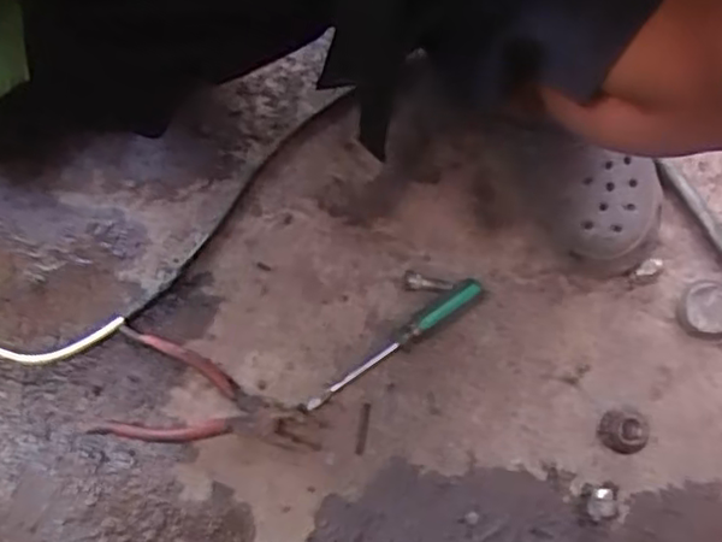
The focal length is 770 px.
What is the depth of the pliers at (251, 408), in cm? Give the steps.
Edge pixels: (87, 430), (319, 446)
Physical span across the line of sight ≈ 20.6 cm
Span in the image = √((319 - 87)² + (446 - 430)²) = 233 px
Distance from the camera = focal length × physical span / span in the image = 770 × 20.6 / 233 = 68.1 cm
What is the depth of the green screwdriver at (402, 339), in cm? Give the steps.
Edge pixels: (299, 407), (482, 284)
Physical span across the line of sight ≈ 19.8 cm
Span in the image = √((482 - 299)² + (407 - 284)²) = 220 px
Distance from the camera = focal length × physical span / span in the image = 770 × 19.8 / 220 = 69.3 cm
